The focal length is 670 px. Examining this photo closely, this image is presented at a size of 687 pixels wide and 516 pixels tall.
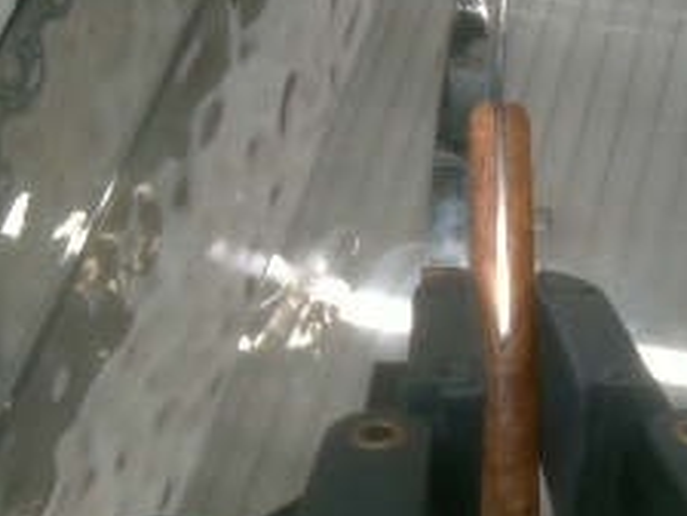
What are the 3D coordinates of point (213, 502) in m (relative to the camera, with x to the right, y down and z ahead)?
(-0.035, 0.067, 0.187)

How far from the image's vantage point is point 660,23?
0.205 meters

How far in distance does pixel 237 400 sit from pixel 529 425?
0.123 metres

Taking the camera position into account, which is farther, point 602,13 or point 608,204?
point 602,13

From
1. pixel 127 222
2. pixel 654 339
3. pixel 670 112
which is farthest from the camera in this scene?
pixel 670 112

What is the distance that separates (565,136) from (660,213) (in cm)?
3.7

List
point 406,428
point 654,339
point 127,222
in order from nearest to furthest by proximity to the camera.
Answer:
1. point 406,428
2. point 127,222
3. point 654,339

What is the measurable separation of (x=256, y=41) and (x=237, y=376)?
0.300 feet

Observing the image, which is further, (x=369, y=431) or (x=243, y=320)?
(x=243, y=320)

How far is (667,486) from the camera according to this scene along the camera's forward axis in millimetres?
59

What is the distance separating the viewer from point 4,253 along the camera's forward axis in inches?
6.68

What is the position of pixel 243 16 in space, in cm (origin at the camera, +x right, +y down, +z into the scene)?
(-2.2, -5.6, 16.3)

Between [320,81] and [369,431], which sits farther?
[320,81]

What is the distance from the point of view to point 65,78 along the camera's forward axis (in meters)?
0.175

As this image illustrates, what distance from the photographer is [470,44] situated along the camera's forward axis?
216 millimetres

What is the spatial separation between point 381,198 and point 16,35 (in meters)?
0.100

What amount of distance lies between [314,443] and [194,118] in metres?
0.091

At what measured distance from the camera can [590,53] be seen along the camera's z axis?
20.7cm

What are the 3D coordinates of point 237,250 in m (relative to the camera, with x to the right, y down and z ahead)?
(-0.027, -0.002, 0.185)

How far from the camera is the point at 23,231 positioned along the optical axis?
173mm

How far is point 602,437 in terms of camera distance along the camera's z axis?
0.227 ft

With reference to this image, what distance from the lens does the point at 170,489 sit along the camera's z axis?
0.181 meters

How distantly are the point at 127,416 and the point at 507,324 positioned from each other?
0.330 ft
